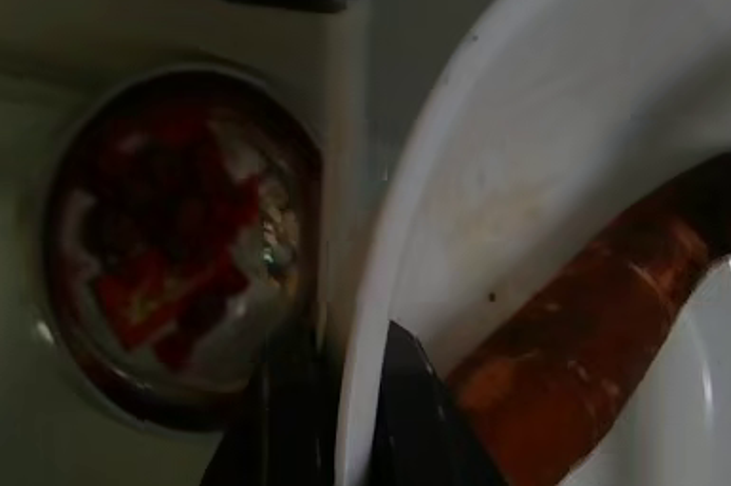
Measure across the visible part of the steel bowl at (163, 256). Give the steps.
Real span ≈ 16.4 cm
Edge pixels: (84, 372), (273, 99)
Apparent span = √((273 - 84)² + (372 - 99)²) = 332 px
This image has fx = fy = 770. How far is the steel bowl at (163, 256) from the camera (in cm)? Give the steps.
Depth = focal length · real span / apparent span = 770 · 16.4 / 332 = 38.0 cm
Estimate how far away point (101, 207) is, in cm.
38.2
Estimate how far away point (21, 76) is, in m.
0.397
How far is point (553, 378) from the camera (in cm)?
11.7
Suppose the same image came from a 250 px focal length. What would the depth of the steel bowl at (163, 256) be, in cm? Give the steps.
Depth = focal length · real span / apparent span = 250 · 16.4 / 332 = 12.3 cm
